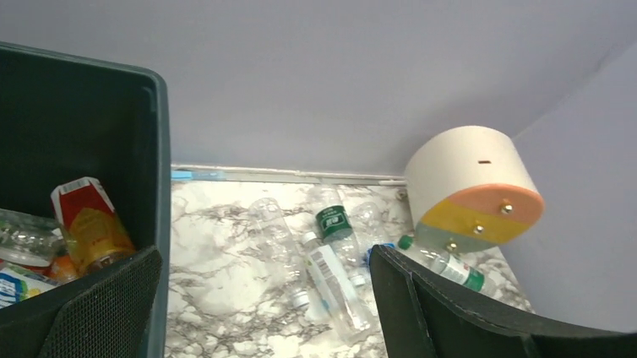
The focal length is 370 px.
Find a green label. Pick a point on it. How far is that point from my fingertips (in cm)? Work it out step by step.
Where the fingertips would meet: at (264, 253), depth ~ 14.9 cm
Green label: at (332, 219), depth ~ 73.9 cm
Ahead = object depth - fingertip depth = 73.9 - 14.9 = 59.0 cm
Right of the fingertips ~ 10.8 cm
Down from the fingertips ~ 0.5 cm
Total distance = sqrt(ahead**2 + right**2 + down**2) = sqrt(59.0**2 + 10.8**2 + 0.5**2) = 60.0 cm
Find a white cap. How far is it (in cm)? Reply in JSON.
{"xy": [309, 235], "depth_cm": 71.7}
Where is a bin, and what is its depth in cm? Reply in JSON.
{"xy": [40, 118], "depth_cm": 39.0}
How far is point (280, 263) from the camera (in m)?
0.707
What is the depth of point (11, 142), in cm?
40.6
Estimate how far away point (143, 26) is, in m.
0.499
